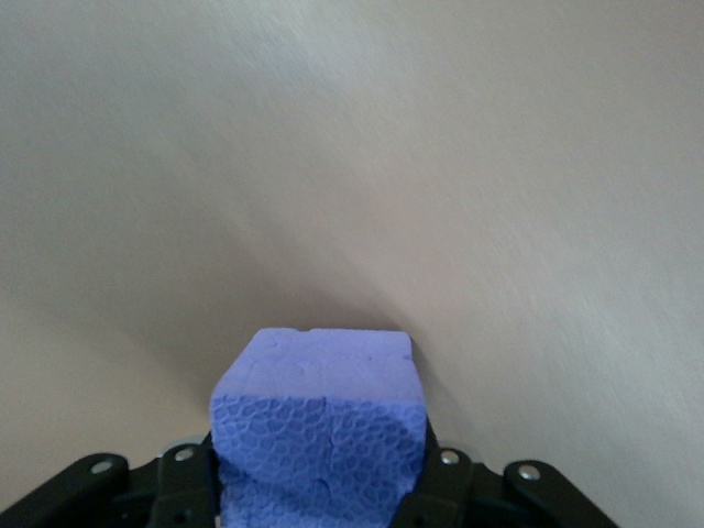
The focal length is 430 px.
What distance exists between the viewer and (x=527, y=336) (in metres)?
0.16

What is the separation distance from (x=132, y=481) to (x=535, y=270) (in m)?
0.15

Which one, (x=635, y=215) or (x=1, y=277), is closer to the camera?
(x=635, y=215)

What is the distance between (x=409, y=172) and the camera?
0.525 ft

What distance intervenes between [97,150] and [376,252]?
0.395ft

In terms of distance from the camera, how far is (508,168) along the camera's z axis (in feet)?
0.51

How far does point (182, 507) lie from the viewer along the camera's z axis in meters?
0.09

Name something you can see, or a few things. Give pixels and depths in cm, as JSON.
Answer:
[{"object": "purple block", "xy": [318, 435], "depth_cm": 11.5}]

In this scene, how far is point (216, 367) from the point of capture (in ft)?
0.59

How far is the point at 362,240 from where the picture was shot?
16.5 cm

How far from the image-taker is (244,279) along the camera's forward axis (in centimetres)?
17.3

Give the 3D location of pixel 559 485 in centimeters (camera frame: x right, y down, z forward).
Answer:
(4.9, 5.2, 10.2)

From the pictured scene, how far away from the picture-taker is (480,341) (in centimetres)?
16.6

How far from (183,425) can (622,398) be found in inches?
7.12

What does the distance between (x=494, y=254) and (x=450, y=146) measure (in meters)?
0.04

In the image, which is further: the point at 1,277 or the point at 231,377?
the point at 1,277

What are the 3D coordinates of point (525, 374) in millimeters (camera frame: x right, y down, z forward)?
(67, 41, 166)
